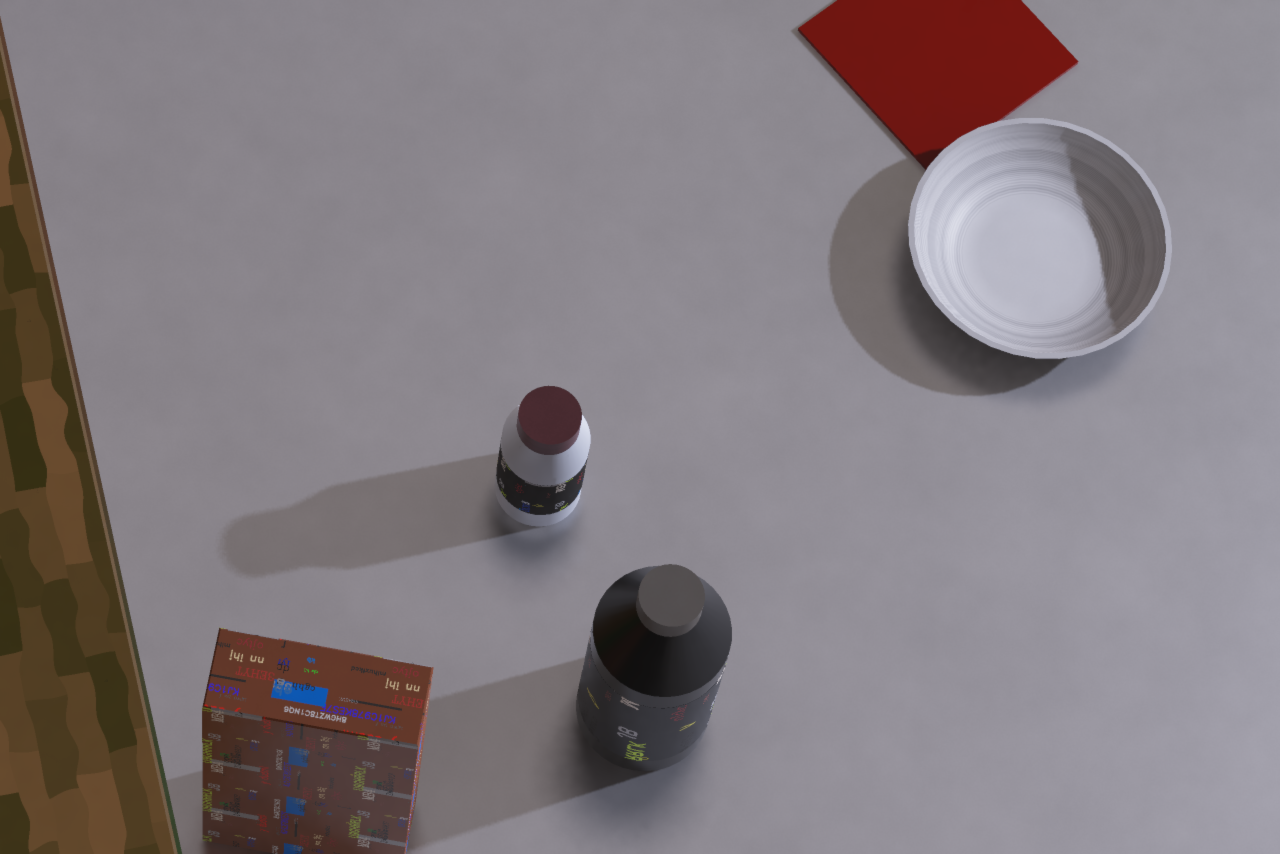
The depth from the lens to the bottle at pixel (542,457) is 7.2 ft.
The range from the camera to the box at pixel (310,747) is 6.7 ft.
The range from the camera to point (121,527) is 7.3 ft.
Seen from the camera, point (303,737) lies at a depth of 6.6 ft.
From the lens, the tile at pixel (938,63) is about 7.8 ft away.
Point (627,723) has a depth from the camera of 7.1 ft.
